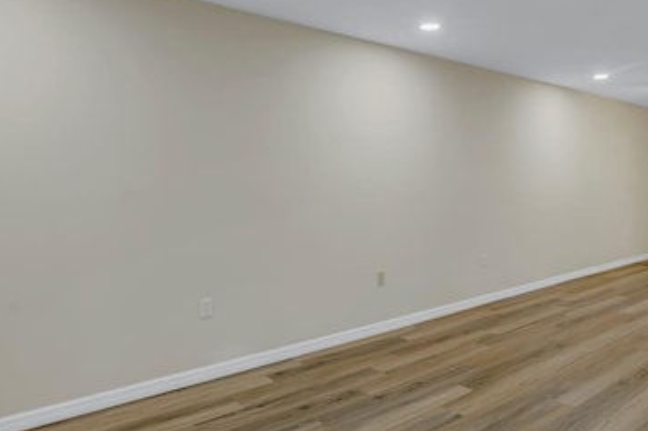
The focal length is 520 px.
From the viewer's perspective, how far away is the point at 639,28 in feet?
12.0

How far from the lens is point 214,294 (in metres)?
3.51

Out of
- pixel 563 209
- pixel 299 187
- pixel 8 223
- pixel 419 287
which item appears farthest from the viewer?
pixel 563 209

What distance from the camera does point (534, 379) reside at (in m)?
3.10

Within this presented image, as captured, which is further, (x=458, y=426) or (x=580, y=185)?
(x=580, y=185)

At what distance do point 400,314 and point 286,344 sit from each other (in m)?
1.13

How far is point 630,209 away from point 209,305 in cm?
638

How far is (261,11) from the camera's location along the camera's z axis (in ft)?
11.9

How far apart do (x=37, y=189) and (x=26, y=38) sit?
768 millimetres

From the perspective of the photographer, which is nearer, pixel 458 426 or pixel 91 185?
pixel 458 426

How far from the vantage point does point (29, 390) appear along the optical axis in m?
2.96

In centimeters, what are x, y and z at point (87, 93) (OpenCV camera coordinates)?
(-126, -66, 310)

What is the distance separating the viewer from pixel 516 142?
17.8ft

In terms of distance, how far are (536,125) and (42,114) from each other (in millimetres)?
4725

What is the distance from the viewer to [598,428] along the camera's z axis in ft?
7.94

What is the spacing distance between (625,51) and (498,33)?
4.44 ft

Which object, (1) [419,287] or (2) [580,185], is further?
(2) [580,185]

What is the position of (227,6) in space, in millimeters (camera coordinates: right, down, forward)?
(-595, -1342, 3530)

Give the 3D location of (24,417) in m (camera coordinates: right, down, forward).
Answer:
(-1.51, 1.04, 2.93)

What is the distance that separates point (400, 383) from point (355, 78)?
235 centimetres

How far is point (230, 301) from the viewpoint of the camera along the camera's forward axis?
3.57 meters

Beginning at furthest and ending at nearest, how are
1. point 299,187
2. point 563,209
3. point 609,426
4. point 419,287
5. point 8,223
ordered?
point 563,209
point 419,287
point 299,187
point 8,223
point 609,426

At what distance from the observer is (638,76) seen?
17.4 feet
